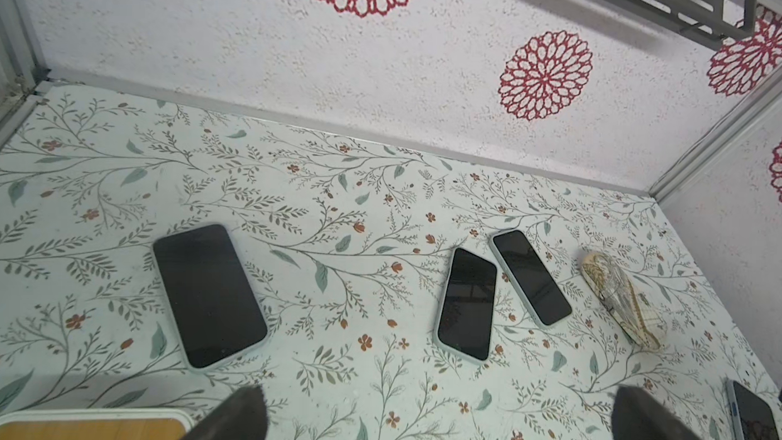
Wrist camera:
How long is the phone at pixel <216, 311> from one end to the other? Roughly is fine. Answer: 139 mm.
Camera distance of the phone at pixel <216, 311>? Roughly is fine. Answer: 366 mm.
